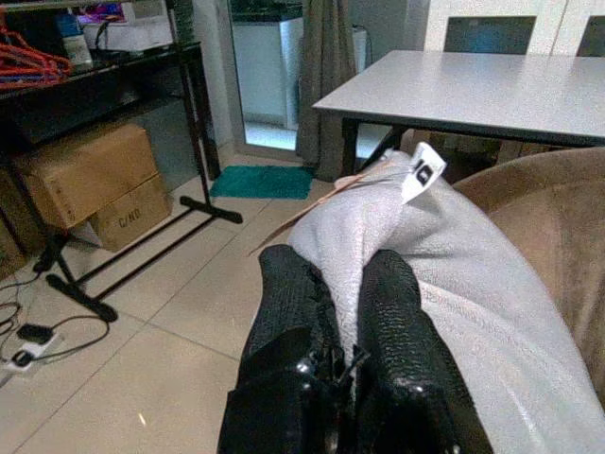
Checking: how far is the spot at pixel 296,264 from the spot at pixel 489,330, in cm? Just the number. 6.0
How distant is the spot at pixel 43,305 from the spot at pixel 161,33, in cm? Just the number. 102.6
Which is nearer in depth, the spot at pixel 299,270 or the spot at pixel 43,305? spot at pixel 299,270
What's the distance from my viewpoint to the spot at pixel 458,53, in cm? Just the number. 105.8
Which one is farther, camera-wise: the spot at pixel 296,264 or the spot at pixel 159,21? spot at pixel 159,21
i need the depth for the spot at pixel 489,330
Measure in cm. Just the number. 10.3
